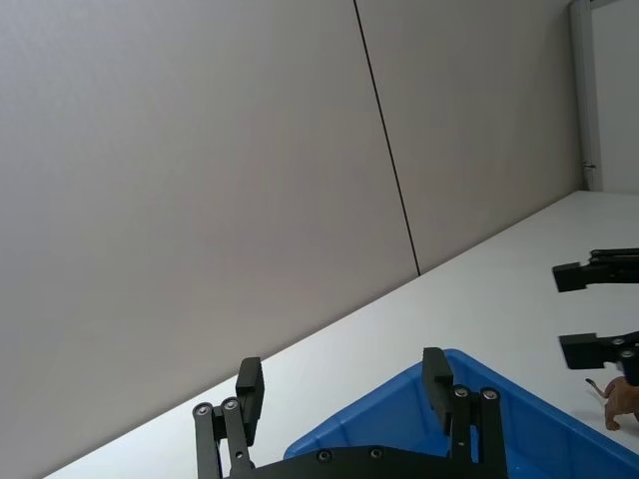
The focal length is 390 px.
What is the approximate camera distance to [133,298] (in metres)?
0.465

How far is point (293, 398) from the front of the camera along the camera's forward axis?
45.9 cm

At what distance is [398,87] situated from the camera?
0.586 m

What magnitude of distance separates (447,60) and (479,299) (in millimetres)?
370

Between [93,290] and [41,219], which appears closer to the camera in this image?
[41,219]

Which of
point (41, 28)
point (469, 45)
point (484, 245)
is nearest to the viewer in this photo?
point (41, 28)

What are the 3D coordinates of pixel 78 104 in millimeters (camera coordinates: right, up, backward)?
(-261, 139, -419)

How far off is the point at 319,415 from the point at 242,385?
0.295m

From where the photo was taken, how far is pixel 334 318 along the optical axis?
602 millimetres

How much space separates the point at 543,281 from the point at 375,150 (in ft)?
0.978

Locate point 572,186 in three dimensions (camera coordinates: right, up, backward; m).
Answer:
(0.504, 0.095, -0.782)

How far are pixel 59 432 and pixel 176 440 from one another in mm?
137

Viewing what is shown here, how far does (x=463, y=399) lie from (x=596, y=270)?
0.577ft

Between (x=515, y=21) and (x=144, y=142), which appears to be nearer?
(x=144, y=142)

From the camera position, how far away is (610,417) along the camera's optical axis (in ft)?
1.014

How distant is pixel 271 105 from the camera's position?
510mm

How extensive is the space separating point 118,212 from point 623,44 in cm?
78.5

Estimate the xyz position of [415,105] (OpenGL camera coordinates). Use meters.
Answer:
(0.145, 0.197, -0.603)

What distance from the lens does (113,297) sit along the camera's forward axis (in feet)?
1.493

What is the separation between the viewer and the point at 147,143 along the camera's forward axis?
453mm

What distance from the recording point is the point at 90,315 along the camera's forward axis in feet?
1.463

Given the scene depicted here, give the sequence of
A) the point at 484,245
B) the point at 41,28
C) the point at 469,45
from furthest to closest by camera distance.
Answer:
the point at 484,245 > the point at 469,45 > the point at 41,28
